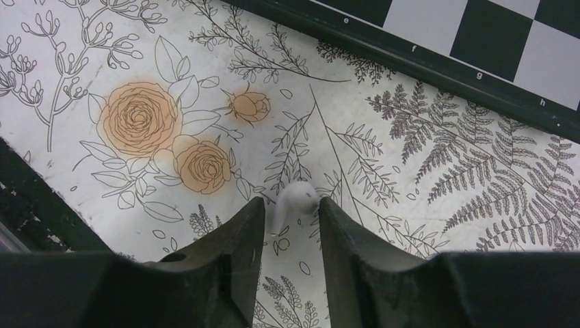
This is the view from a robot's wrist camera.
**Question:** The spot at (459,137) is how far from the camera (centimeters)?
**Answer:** 16.3

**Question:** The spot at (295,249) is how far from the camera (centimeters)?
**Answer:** 15.3

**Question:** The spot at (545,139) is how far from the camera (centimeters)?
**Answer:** 16.7

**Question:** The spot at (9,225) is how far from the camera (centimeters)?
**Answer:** 15.8

